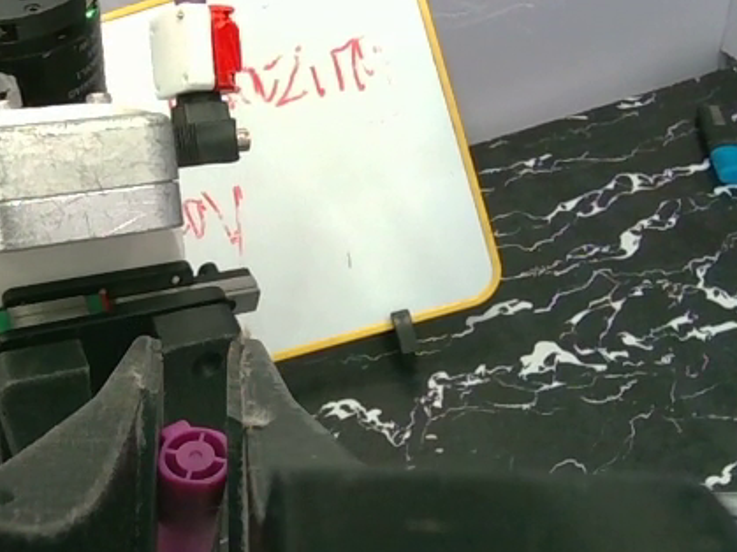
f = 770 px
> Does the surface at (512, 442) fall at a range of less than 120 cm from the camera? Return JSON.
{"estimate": true}
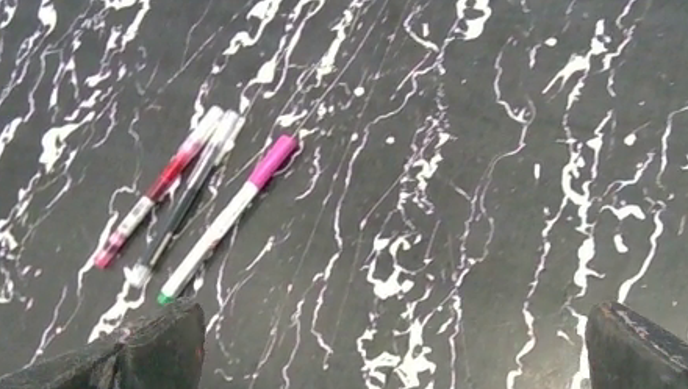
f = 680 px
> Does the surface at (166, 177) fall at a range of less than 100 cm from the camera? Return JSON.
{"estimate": true}
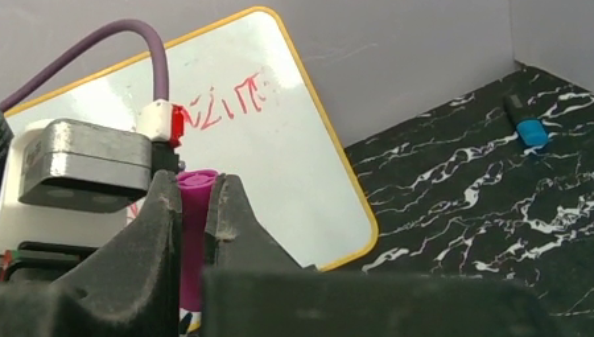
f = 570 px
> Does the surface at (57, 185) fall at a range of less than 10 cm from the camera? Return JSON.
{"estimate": false}
